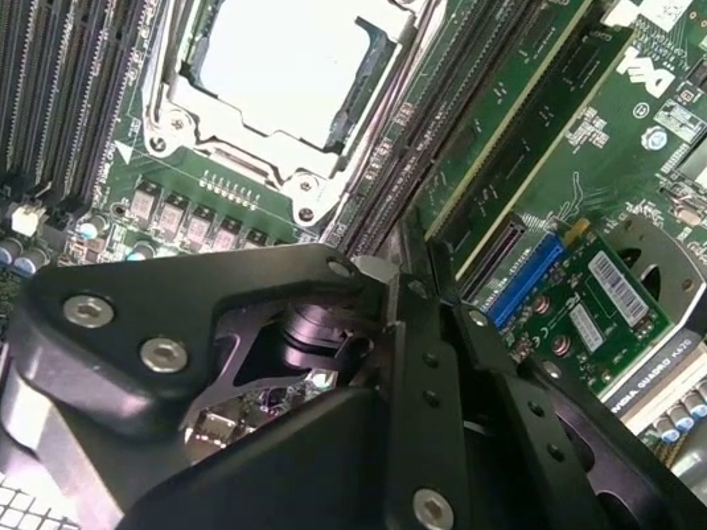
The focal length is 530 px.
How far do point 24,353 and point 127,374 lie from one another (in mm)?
15

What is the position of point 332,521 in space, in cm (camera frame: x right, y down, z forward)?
(-0.3, 3.2, 6.4)

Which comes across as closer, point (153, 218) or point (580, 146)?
point (580, 146)

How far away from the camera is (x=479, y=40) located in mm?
161

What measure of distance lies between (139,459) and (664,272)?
0.14 meters

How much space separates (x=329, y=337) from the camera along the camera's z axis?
4.58 inches

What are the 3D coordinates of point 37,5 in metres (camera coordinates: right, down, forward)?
(-0.095, -0.078, 0.162)

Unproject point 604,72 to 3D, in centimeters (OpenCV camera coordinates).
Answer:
(6.7, -5.1, 13.6)

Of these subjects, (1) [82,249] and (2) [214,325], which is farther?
(1) [82,249]

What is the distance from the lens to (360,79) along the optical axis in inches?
6.50

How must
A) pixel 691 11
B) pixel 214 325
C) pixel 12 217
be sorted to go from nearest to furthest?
pixel 214 325, pixel 691 11, pixel 12 217

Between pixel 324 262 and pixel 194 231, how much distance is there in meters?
0.10

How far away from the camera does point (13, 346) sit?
72 millimetres

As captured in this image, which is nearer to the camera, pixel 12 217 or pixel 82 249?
pixel 12 217

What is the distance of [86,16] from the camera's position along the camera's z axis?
6.44 inches

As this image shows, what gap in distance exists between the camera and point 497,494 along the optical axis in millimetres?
79

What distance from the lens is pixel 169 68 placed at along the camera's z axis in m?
0.17

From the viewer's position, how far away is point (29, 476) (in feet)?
0.26

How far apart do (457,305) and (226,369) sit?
0.204ft

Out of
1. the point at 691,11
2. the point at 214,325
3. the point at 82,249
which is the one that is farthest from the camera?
the point at 82,249

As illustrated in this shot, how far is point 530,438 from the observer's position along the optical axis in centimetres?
8.5

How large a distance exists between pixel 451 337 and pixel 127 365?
2.97 inches

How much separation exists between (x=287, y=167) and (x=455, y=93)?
2.40 inches
